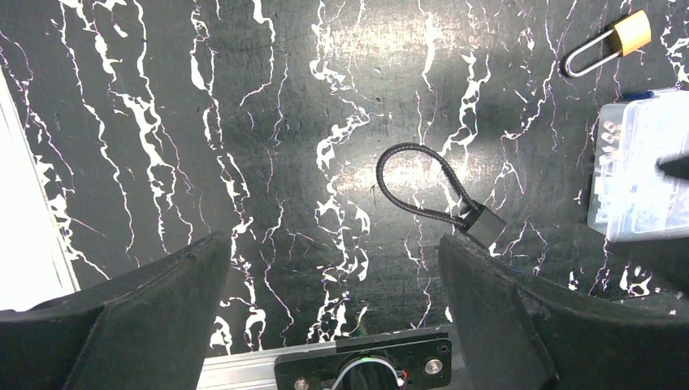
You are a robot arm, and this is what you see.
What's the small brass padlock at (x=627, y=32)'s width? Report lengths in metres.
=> 0.025 metres
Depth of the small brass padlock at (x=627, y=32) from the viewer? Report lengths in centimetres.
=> 30.2 centimetres
